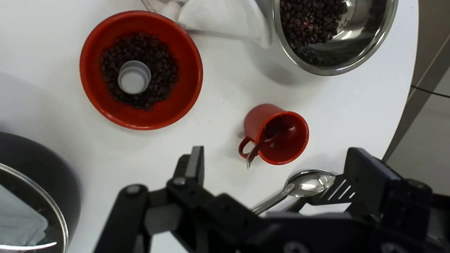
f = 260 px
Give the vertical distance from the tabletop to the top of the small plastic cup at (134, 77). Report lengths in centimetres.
About 7.6 cm.
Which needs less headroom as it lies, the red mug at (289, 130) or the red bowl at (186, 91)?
The red bowl.
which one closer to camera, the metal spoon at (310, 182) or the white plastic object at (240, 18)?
The white plastic object.
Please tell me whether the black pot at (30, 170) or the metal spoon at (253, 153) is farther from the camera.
The metal spoon.
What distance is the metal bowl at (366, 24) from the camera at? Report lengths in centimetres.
About 41.3 cm.
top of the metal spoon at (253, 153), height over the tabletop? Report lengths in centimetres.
About 7.0 cm.
